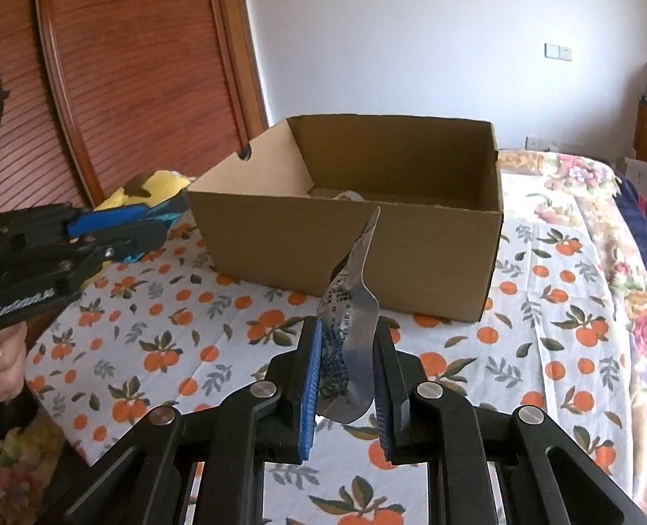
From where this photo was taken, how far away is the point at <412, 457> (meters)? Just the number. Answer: 0.069
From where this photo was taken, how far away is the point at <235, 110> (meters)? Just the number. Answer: 1.203
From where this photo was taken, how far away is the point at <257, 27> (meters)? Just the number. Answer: 1.847
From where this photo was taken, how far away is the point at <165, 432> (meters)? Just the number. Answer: 0.065
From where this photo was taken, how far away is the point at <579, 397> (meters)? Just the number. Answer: 0.200
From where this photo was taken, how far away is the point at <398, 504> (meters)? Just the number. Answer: 0.181
